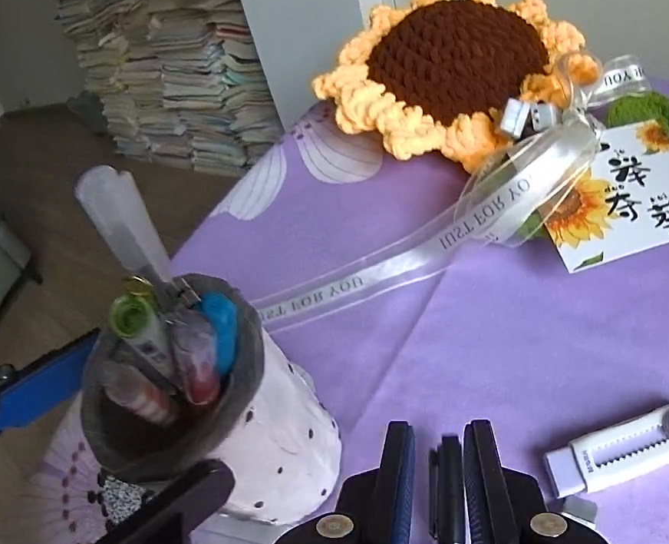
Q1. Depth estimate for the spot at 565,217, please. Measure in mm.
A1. 226 mm

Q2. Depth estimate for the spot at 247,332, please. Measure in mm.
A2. 136 mm

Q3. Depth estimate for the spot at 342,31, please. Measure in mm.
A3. 657 mm

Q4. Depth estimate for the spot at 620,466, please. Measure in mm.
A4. 154 mm

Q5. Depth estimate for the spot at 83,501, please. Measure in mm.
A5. 226 mm

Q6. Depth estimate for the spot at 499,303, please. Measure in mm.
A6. 235 mm

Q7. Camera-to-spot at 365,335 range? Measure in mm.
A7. 244 mm

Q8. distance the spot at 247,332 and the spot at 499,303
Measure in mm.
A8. 148 mm

